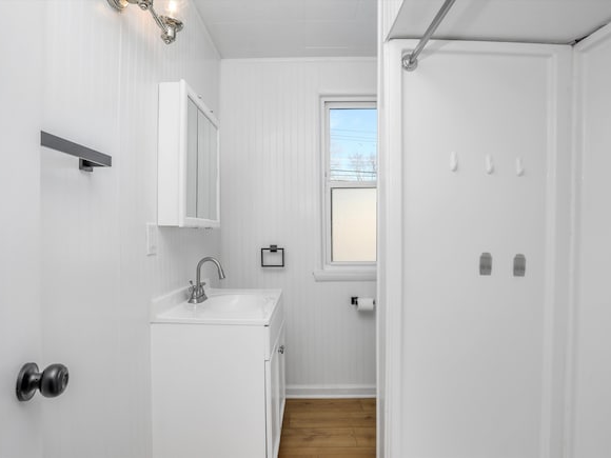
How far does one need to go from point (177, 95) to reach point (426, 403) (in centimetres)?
164

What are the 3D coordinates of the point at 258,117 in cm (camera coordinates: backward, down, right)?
(-241, -86, -36)

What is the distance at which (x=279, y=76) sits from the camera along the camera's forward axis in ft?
7.90

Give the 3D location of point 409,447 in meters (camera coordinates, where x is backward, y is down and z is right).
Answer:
(-1.14, 0.81, 0.38)

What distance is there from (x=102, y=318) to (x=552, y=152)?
1697mm

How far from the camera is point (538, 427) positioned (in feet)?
3.75

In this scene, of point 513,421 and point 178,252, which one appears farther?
point 178,252

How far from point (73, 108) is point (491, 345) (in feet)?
5.25

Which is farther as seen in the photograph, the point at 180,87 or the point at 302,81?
the point at 302,81

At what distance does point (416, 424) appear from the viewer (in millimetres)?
1140

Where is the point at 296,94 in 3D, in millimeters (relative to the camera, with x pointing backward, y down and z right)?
(-2403, -1039, -66)

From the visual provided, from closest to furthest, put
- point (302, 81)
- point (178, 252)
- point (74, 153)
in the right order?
point (74, 153)
point (178, 252)
point (302, 81)

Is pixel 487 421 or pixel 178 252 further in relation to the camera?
pixel 178 252

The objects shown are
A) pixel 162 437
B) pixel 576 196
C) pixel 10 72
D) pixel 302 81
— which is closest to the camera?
pixel 10 72

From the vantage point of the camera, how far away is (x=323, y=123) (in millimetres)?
2454

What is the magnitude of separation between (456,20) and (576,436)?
1.52 metres

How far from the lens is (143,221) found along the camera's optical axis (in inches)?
51.7

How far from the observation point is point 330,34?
2125mm

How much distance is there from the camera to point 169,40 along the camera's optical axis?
1.32 m

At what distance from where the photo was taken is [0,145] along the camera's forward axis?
51 cm

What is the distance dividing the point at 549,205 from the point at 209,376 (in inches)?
60.1

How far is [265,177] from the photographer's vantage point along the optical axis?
2414 millimetres

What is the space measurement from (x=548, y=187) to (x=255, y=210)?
1815mm
